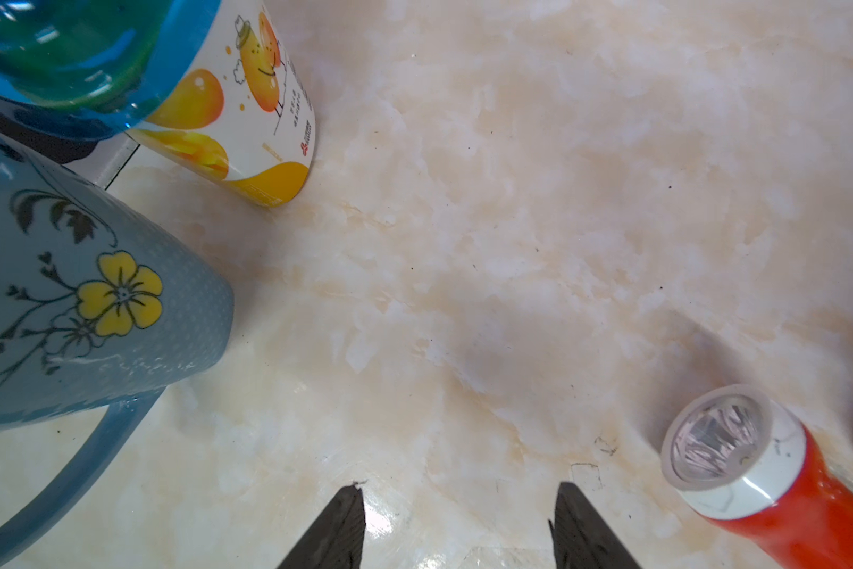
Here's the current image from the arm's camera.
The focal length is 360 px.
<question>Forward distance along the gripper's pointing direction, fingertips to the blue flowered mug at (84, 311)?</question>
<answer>About 0.025 metres.</answer>
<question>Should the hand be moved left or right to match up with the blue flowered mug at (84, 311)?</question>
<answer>It's left for the blue flowered mug at (84, 311).</answer>
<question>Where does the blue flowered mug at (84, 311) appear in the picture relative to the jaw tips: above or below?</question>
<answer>In the picture, the blue flowered mug at (84, 311) is above the jaw tips.</answer>
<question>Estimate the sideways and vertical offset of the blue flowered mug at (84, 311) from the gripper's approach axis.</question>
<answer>Go 0.101 metres to the left and 0.043 metres up.</answer>
